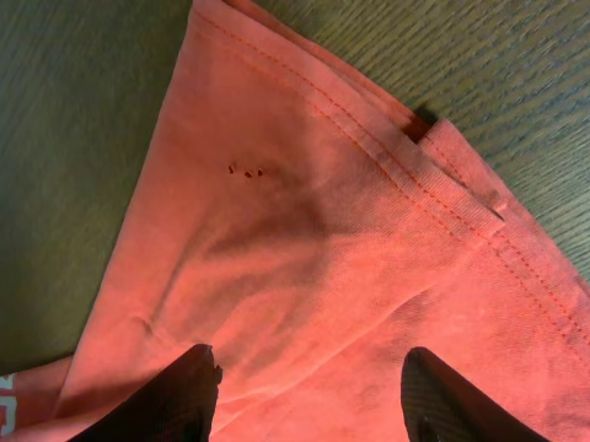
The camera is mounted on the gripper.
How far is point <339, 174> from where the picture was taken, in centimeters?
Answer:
16.4 centimeters
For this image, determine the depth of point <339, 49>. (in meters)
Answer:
0.150 meters
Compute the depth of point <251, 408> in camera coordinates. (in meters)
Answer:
0.219 meters
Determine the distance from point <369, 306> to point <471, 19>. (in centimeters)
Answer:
11.9 centimeters
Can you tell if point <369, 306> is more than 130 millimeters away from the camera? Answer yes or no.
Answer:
yes
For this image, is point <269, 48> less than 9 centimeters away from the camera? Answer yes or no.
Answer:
no
